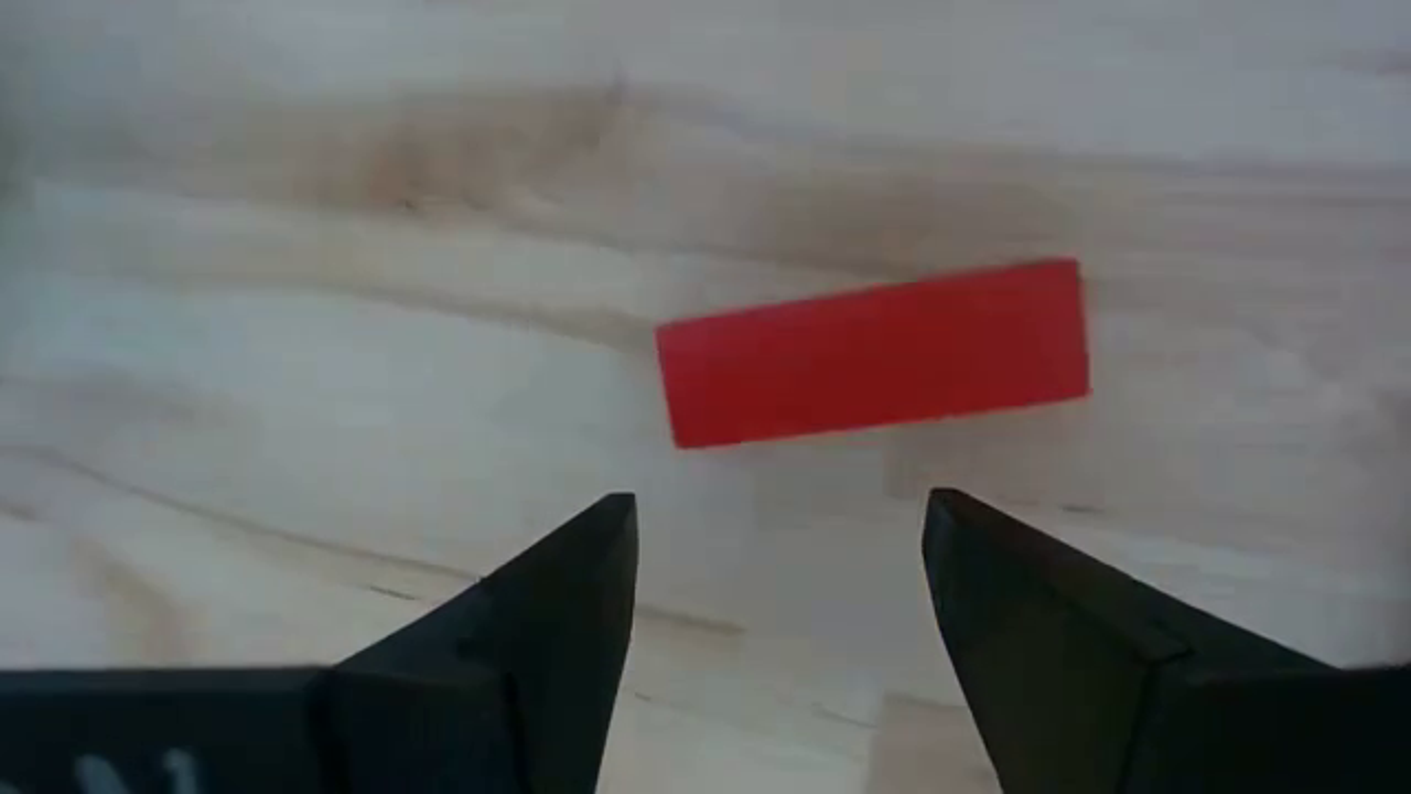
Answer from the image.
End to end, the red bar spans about 83mm.
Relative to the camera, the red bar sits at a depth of 141mm.
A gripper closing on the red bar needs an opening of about 27mm.
